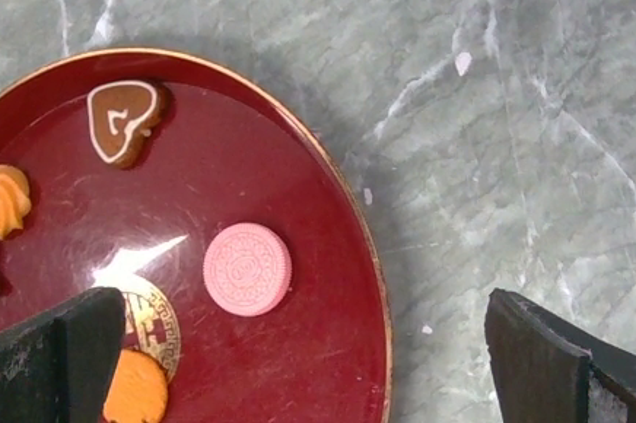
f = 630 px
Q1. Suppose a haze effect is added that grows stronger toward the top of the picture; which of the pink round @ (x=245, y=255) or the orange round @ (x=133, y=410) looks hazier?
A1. the pink round

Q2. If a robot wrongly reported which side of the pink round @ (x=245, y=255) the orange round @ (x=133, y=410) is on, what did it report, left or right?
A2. right

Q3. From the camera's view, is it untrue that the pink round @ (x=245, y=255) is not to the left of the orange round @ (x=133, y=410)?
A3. no

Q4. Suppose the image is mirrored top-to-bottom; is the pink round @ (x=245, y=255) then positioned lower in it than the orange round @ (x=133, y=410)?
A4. yes

